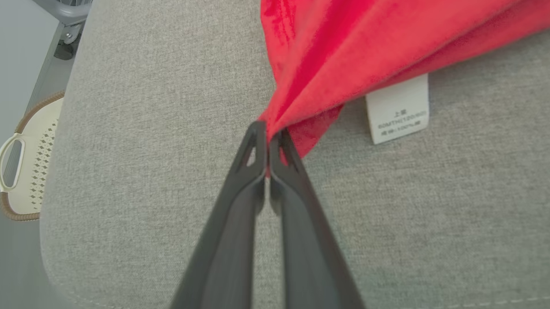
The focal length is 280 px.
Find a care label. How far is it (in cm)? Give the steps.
Location: (399, 110)
Endpoints: (368, 120), (428, 100)
Size in the image = √((428 − 368)² + (120 − 100)²) = 63 px
Real size ≈ 2.8 cm
Distance = focal length × real size ÷ size in the image = 280 × 2.8 ÷ 63 = 12.4 cm
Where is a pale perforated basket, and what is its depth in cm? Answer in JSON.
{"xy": [30, 159], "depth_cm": 55.3}
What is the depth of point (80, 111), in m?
0.221
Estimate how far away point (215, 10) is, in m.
0.203
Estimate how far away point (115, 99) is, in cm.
20.7
